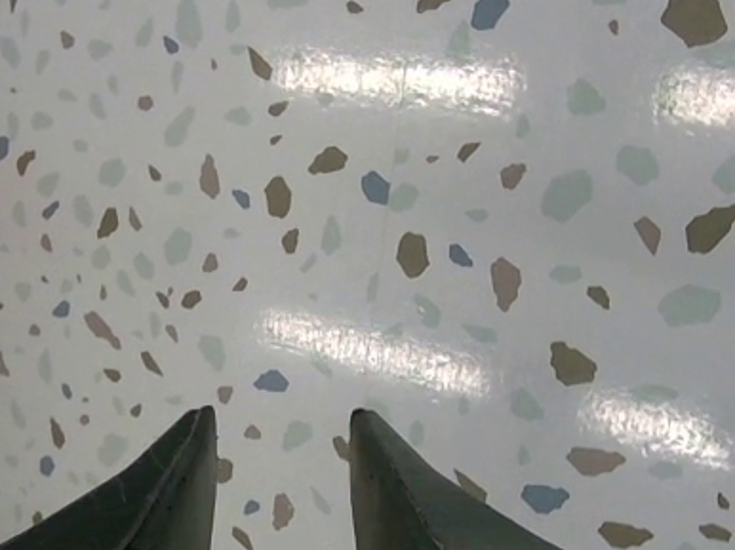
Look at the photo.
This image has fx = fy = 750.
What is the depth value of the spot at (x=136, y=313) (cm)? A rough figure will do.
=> Roughly 40 cm from the viewpoint.
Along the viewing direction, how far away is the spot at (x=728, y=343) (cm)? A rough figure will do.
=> The spot at (x=728, y=343) sits about 27 cm away.
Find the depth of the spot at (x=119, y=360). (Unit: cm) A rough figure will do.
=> It's roughly 40 cm from the lens.
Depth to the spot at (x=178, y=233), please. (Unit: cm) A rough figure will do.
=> About 38 cm from the camera.
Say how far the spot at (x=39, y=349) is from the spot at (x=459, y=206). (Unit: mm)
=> Roughly 276 mm in a straight line.
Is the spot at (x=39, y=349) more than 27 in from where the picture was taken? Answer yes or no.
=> No.
